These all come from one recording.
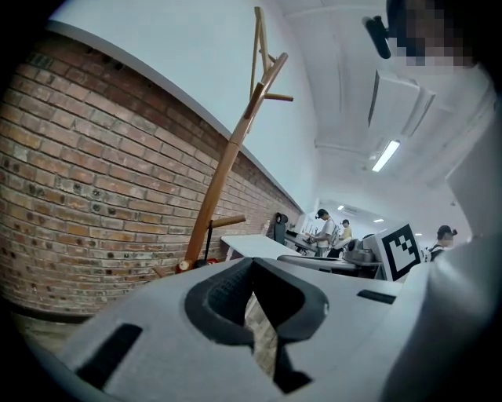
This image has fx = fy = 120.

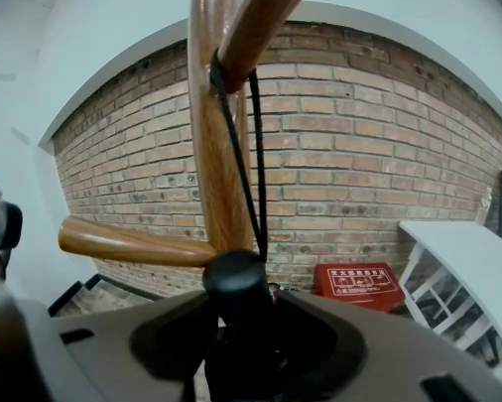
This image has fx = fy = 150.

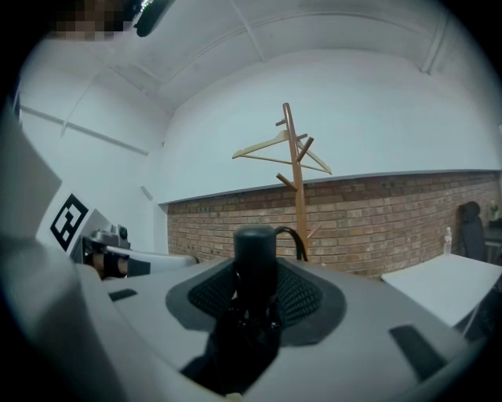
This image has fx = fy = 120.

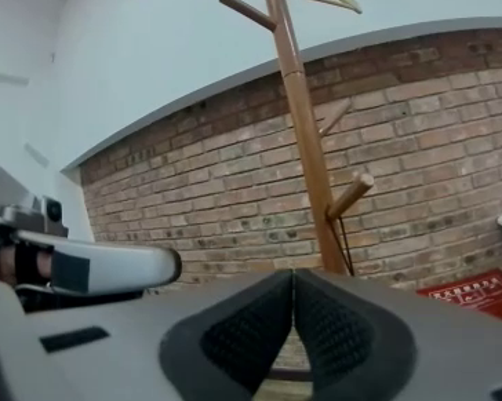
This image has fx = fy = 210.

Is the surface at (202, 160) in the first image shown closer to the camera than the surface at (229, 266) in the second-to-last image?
No.
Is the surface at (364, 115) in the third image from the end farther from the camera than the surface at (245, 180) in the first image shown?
No.
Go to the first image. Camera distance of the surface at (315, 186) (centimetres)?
356.9cm.
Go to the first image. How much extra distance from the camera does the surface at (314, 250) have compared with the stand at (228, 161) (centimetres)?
179.2cm.
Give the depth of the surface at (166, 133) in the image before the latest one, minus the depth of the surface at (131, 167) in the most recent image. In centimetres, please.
52.1cm.
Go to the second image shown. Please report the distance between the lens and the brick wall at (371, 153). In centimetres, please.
44.1cm.
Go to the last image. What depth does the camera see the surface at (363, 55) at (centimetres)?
53.0cm.
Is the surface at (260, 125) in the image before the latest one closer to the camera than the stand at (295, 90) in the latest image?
No.
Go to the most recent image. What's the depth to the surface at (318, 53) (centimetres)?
51.5cm.
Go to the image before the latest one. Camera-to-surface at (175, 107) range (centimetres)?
164.7cm.
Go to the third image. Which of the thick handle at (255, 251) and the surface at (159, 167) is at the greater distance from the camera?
The surface at (159, 167).
